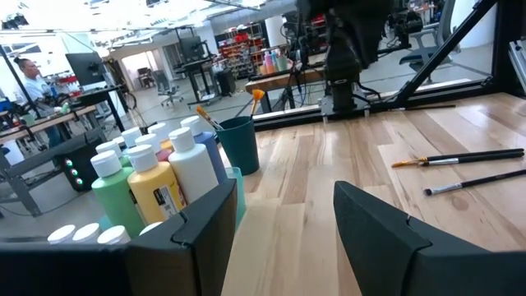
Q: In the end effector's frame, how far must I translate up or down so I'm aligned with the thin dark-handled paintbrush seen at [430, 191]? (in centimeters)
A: Down by 10.4 centimeters.
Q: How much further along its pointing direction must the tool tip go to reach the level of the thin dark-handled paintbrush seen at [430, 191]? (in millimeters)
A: Around 192 millimeters.
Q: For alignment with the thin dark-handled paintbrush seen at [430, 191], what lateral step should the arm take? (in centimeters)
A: Right by 19.3 centimeters.
